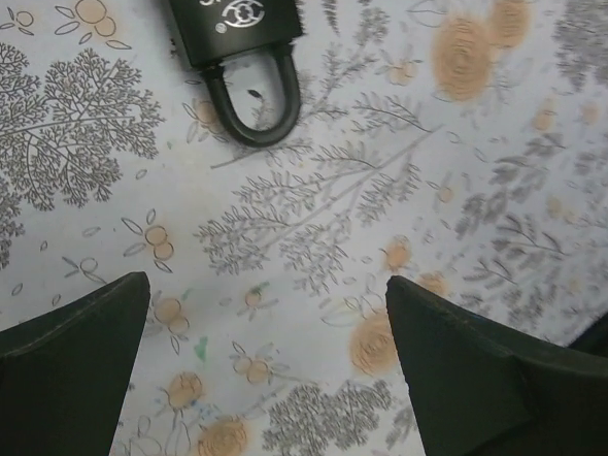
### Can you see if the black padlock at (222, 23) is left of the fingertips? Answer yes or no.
yes

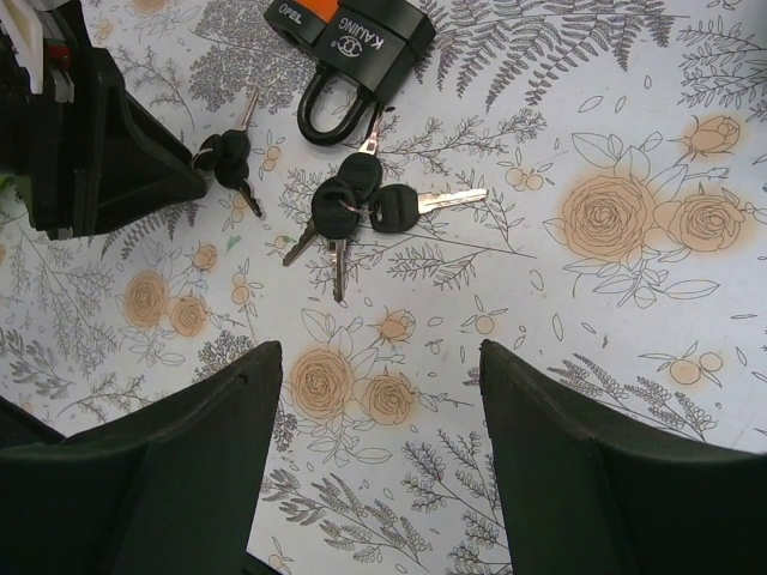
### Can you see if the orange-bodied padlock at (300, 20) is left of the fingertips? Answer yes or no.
yes

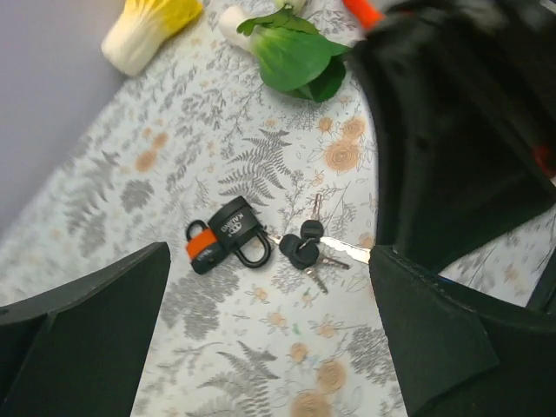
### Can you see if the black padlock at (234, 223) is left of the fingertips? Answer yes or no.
yes

